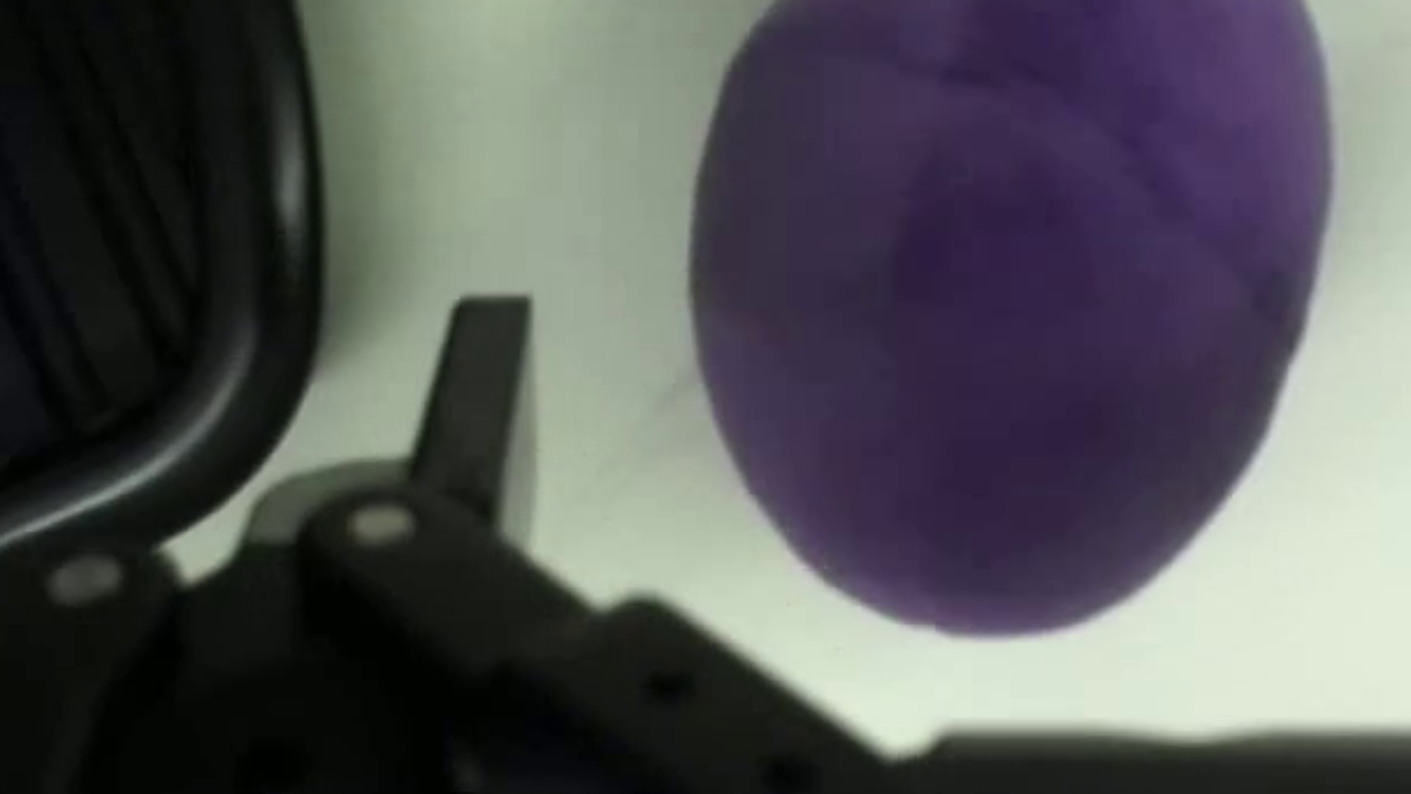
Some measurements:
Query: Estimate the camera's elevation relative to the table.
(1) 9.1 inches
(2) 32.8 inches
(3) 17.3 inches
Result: 1
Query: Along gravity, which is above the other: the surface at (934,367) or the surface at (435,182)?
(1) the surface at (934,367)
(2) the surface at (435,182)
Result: 1
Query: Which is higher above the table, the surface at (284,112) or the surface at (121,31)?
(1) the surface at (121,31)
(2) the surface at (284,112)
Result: 2
